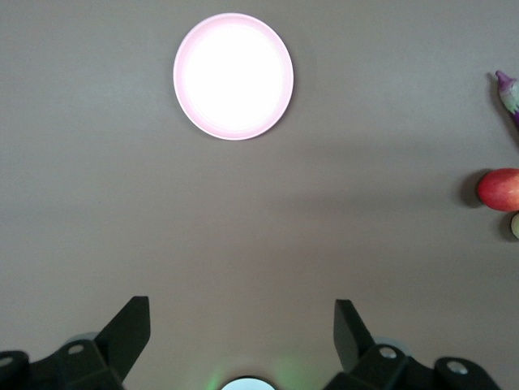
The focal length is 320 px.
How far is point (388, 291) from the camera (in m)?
0.649
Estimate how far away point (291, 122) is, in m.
0.561
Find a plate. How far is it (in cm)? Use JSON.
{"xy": [233, 71], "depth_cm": 53.2}
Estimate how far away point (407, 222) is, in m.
0.613
